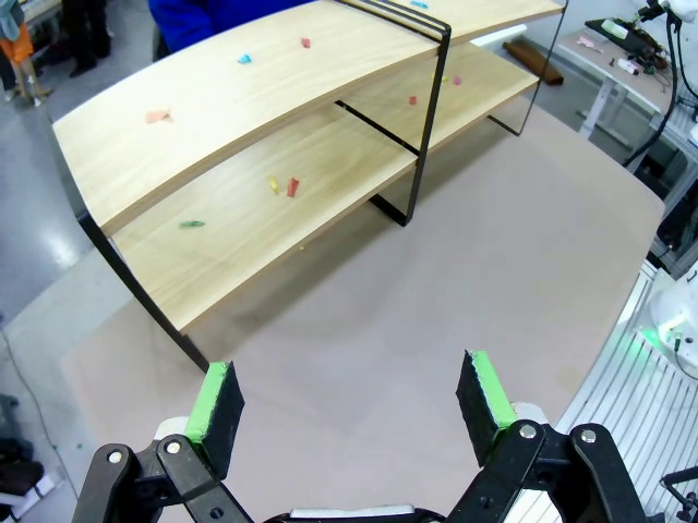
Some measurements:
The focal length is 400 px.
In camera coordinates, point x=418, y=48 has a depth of 381 mm.
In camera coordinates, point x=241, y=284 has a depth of 433 mm.
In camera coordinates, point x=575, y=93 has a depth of 2581 mm.
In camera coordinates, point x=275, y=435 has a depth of 492 mm.
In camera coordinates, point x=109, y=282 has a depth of 1394 mm.
